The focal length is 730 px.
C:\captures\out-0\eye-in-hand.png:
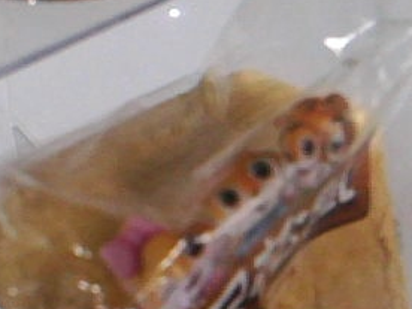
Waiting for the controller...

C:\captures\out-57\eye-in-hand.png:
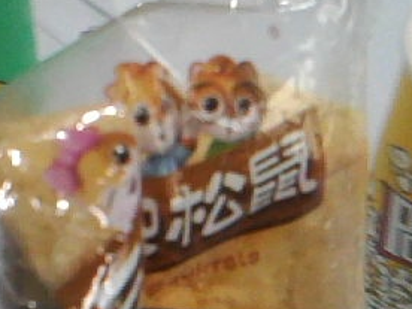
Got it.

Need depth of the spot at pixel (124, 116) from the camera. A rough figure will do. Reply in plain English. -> The depth is 11 cm.
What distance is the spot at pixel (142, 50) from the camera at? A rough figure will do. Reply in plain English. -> Depth: 13 cm.
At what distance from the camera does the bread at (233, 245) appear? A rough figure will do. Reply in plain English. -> Estimated at 12 cm.
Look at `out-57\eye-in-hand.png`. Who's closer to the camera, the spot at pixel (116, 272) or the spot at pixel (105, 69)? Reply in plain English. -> The spot at pixel (116, 272) is nearer.
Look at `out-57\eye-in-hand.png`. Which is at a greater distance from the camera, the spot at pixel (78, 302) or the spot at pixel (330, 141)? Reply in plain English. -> The spot at pixel (330, 141).
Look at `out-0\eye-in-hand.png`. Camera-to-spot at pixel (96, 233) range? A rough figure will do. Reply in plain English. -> I'd say 10 cm.
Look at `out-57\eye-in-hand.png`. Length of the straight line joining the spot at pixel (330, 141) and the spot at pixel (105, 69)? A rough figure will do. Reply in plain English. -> ~4 cm
